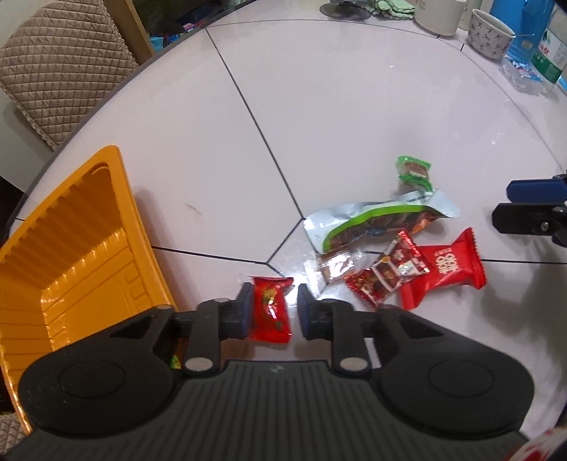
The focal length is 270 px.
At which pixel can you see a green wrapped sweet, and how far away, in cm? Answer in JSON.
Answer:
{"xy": [414, 171], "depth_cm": 18.7}

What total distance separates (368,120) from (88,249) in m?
0.300

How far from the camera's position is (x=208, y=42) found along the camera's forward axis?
324 mm

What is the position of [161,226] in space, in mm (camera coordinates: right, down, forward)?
(-100, 2, 214)

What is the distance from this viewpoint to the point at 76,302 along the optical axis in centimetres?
19.1

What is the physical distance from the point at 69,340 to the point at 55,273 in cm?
7.1

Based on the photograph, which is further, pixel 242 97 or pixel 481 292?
pixel 242 97

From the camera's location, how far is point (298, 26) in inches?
12.51

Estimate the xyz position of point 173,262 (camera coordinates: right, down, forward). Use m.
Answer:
(-0.084, 0.031, 0.201)

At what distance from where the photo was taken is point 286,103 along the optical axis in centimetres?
25.2

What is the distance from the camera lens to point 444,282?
14.5 centimetres

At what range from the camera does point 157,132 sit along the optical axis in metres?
0.258

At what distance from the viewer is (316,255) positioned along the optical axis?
191 millimetres

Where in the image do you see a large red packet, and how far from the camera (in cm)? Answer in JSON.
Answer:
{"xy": [447, 273], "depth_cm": 14.6}

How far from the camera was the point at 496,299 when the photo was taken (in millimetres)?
158

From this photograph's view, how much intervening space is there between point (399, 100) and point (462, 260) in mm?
184

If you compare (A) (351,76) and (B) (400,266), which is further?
(A) (351,76)

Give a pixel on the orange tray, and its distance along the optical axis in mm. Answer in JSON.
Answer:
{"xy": [117, 198], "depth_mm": 149}

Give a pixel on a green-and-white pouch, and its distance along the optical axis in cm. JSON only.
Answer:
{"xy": [376, 221], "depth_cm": 16.2}

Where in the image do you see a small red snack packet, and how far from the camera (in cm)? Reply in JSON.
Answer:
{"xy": [271, 308], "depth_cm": 16.1}

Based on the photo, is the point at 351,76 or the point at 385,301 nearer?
the point at 385,301

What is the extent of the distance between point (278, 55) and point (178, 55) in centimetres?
15.9

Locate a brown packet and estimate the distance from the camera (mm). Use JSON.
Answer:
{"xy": [333, 265], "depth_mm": 181}
